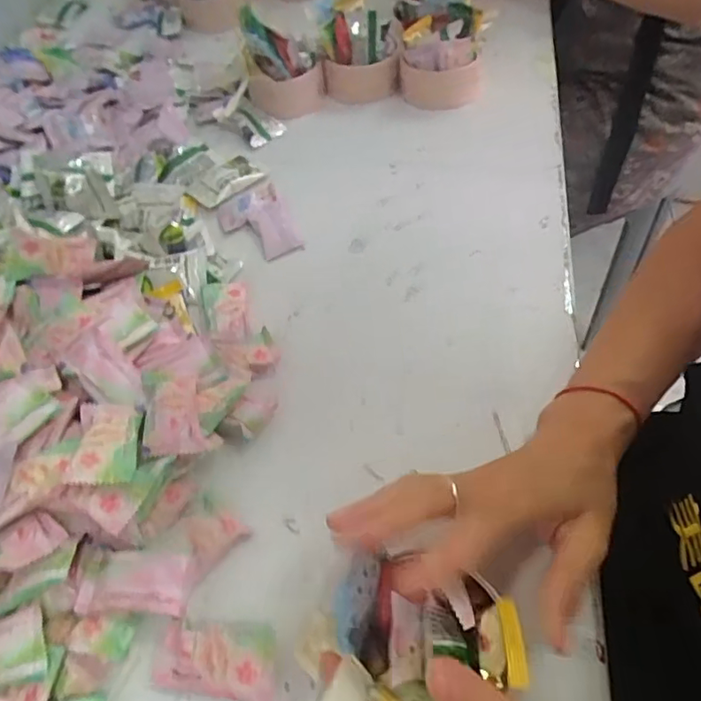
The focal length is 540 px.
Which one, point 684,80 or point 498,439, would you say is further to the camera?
point 684,80

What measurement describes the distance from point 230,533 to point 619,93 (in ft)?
2.63

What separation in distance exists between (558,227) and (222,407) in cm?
31.5

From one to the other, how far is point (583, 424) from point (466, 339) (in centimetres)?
12.4

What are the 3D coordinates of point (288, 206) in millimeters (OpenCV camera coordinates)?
(-56, -132, 497)

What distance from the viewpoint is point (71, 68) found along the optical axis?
0.69 metres

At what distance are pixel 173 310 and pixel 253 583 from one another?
0.22 m

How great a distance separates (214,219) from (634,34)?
2.157 feet

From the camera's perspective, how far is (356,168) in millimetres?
524

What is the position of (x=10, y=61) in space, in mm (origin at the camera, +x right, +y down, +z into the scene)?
(-432, -367, 688)

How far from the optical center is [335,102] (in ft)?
1.97

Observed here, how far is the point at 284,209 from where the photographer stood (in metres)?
0.50

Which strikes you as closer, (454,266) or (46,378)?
(46,378)

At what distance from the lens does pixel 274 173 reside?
0.53 meters

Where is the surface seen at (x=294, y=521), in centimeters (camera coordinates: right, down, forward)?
(-3.5, 10.8, 34.2)

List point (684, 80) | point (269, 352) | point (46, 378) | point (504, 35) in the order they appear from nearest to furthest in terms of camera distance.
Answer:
point (46, 378)
point (269, 352)
point (504, 35)
point (684, 80)

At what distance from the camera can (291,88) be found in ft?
1.90

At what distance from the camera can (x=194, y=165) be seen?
0.54 meters

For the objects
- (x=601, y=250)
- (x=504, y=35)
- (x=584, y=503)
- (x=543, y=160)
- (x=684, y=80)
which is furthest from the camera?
(x=601, y=250)

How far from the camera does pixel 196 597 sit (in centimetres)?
31.6

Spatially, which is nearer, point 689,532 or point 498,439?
point 689,532

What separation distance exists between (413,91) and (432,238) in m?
0.20

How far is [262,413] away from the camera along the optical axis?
0.38 metres
